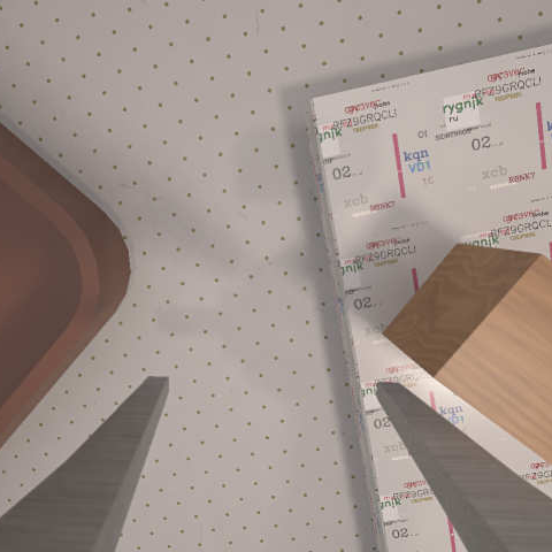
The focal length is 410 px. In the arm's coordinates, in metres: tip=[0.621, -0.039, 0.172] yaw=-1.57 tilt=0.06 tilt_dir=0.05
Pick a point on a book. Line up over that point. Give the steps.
Book: at (427, 199)
Going straight down, the gripper lands at: (261, 324)
Error right in the picture ≈ 0.067 m
Error up in the picture ≈ 0.061 m
Picture right, in the arm's axes = (cos(yaw), sin(yaw)) = (cos(-1.57), sin(-1.57)) = (0.001, -1.000)
Picture up, in the arm's axes = (-sin(yaw), cos(yaw)) = (1.000, 0.001)
Move = error right * picture right + error up * picture up = 0.067 * (0.001, -1.000) + 0.061 * (1.000, 0.001) = (0.061, -0.067) m
Target = tip + move = (0.621, -0.039) + (0.061, -0.067) = (0.682, -0.106) m
Length of the move = sqrt(0.061^2 + (-0.067)^2) = 0.091 m
Lined up before the move (within 0.02 m)? 0.091 >= 0.02, so no
